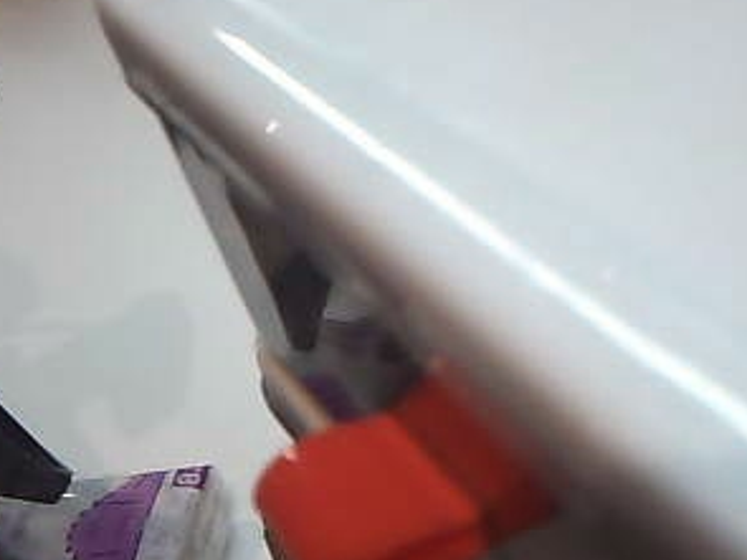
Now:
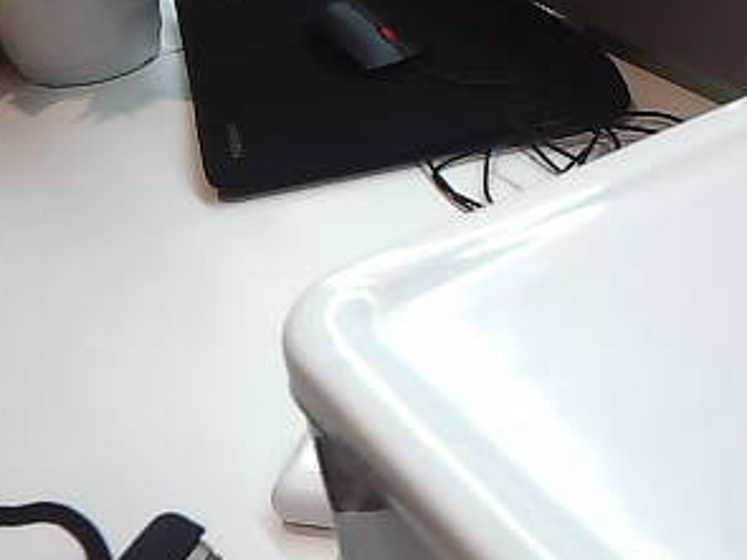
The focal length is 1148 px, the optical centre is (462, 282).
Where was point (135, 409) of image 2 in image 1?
[166, 265]
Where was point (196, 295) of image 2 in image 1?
hidden
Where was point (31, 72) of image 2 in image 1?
out of view
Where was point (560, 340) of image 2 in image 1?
out of view
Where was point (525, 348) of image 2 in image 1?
out of view
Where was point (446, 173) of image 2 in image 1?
out of view
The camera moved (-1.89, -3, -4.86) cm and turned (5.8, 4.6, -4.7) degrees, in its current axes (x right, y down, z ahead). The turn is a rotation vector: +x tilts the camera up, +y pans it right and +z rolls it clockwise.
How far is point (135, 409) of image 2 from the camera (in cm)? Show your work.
In image 1: (166, 265)
Lens distortion: small
With the camera's turn undone = (166, 265) rotated by (-5.8, -4.6, 4.7) degrees = (62, 354)
Parallax in x = 62 - 135 = -73 px
Pixels from centre = 62 - 462 = -400 px
Depth = (focal length * move right - pixels from centre * move ahead) / parallax = (1148 * (-1.89) - (-400) * (-4.86)) / (-73) = (-2169.72 - 1944) / (-73) = -4113.72 / (-73) = 56.4 cm
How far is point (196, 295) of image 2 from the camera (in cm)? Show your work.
In image 1: hidden, so can't triangulate
Depth by eye ~ 64.5 cm
